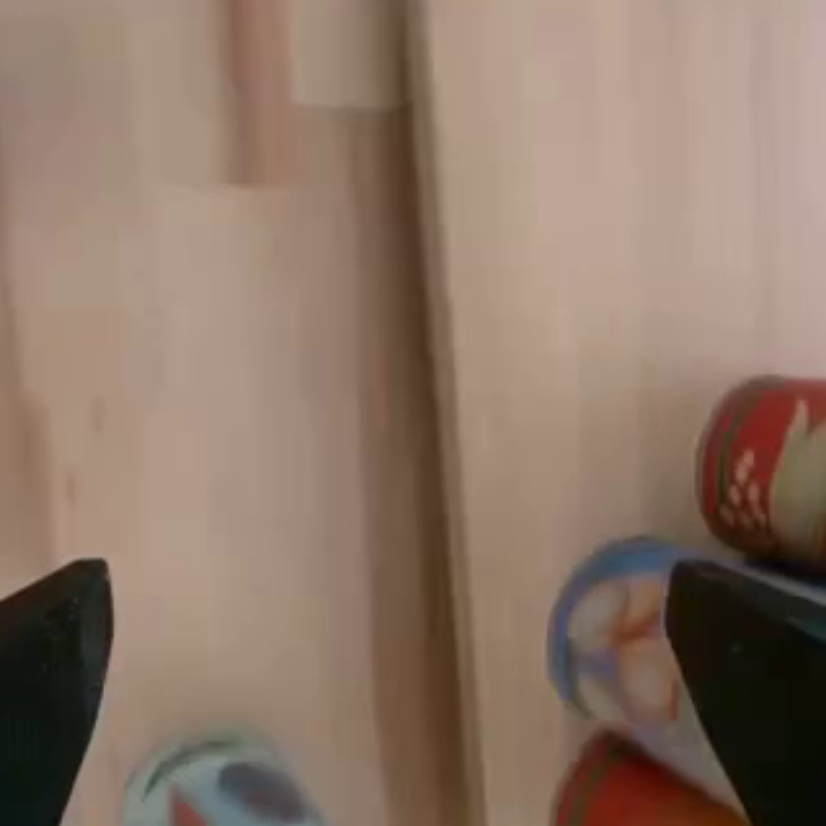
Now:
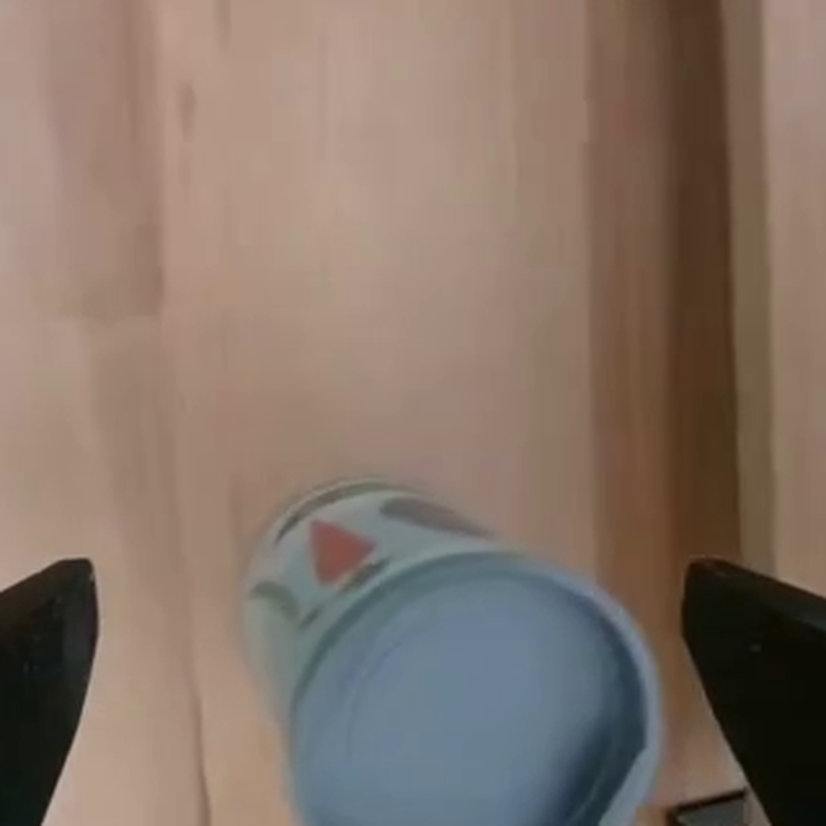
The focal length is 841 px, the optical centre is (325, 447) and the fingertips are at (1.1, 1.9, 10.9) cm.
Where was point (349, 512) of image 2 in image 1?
[197, 782]
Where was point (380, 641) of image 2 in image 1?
out of view
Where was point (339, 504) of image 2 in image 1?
[192, 768]
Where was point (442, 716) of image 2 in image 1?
out of view
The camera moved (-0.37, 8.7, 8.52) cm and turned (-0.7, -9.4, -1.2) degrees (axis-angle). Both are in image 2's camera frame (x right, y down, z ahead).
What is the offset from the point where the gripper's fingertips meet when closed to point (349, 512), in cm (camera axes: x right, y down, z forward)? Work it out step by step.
Same point in image 1: (197, 782)
Lens distortion: small
Corrected for the turn = (197, 782) rotated by (0.7, 9.4, 1.2) degrees = (329, 765)
Disparity in y = 765 − 512 = 253 px
Pixels from centre = 765 − 447 = 318 px
Depth = (focal length × move down − pixels from centre × move ahead) / disparity = (841 × 8.7 − 318 × 8.52) / 253 = (7316.7 − 2709.36) / 253 = 4607.34 / 253 = 18.2 cm
Right of the camera = (x − centre x) × depth / focal length = (349 − 325) × 18.2 / 841 = 0.5 cm
Down from the camera = (y − centre y) × depth / focal length = (512 − 447) × 18.2 / 841 = 1.4 cm
From the fingertips = (right, down, depth) − fingertips = (0.5, 1.4, 18.2) − (1.1, 1.9, 10.9) = (-0.6, -0.5, 7.3) cm
Is that point where the fingertips would close? no
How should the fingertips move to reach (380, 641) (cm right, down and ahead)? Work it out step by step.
Same point in image 1: out of view, so can't triangulate
Estimated depth ≈ 13.1 cm
Right of the camera = (x − centre x) × depth / focal length = (380 − 325) × 13.1 / 841 = 0.9 cm
Down from the camera = (y − centre y) × depth / focal length = (641 − 447) × 13.1 / 841 = 3.0 cm
From the fingertips = (right, down, depth) − fingertips = (0.9, 3.0, 13.1) − (1.1, 1.9, 10.9) = (-0.2, 1.1, 2.2) cm
Is that point where the fingertips would close? no
